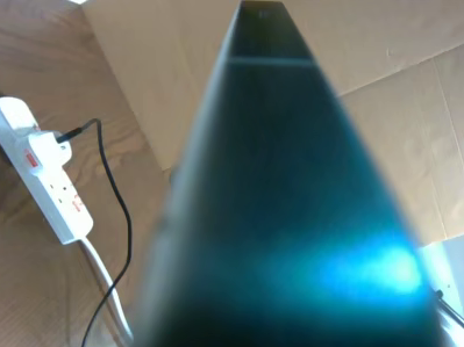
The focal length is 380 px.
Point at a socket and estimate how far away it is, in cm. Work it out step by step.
Pixel: (40, 156)
Edges: (4, 96), (89, 231)
Span in pixels = √((89 - 4)² + (231 - 96)²) = 160 px
True span ≈ 20.4 cm
Distance from the camera = focal length · true span / span in pixels = 380 · 20.4 / 160 = 48.4 cm
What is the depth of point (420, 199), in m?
0.86
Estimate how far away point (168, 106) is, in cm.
88.0
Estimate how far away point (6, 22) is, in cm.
57.2
